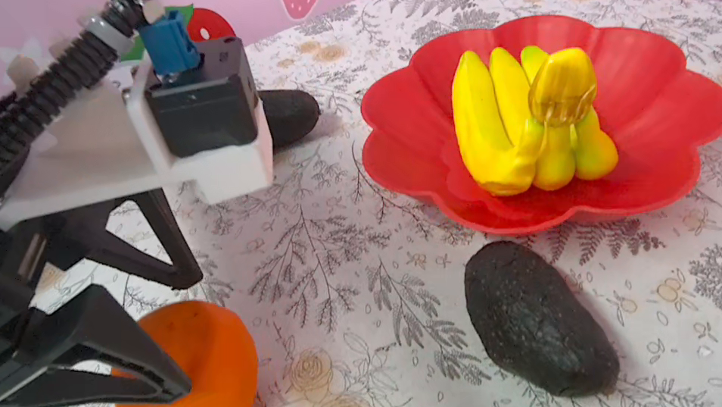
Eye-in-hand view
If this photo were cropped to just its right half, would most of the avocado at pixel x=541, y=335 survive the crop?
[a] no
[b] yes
b
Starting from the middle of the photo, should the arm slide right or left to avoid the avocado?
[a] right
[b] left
b
